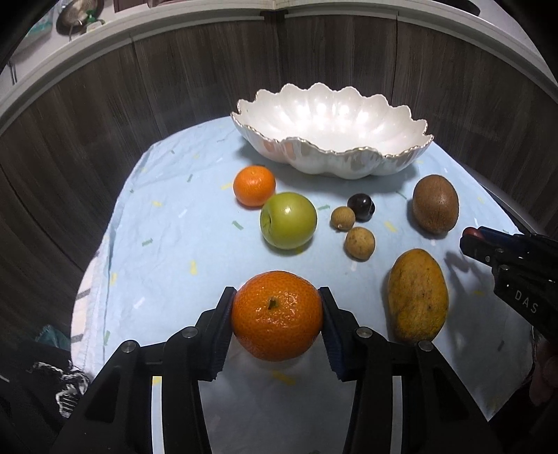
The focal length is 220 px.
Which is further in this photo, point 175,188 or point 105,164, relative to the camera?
point 105,164

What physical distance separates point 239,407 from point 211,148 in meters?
0.343

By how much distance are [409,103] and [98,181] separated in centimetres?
76.8

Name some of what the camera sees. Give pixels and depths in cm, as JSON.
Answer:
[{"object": "large orange", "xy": [277, 316], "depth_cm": 8.6}, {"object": "light blue cloth", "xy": [174, 238], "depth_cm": 20.2}, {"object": "green apple", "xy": [288, 220], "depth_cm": 15.9}, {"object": "dark round fruit", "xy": [362, 206], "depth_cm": 18.8}]

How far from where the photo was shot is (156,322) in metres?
0.145

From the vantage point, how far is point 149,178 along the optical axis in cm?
27.8

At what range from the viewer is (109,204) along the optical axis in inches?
16.38

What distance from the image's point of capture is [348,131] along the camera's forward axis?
32.6cm

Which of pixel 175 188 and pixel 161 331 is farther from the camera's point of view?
pixel 175 188

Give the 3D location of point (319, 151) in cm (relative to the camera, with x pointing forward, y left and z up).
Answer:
(17.9, -3.9, 7.7)

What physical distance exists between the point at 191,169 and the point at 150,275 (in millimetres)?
173

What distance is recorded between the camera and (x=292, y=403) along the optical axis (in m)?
0.105

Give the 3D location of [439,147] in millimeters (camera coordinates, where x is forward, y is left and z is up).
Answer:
(284, -299, 165)

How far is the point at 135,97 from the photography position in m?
0.328

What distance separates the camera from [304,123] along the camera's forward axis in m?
0.342

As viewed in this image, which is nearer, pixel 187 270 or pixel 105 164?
pixel 187 270

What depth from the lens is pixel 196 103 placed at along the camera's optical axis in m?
0.452

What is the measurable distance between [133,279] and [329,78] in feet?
2.123
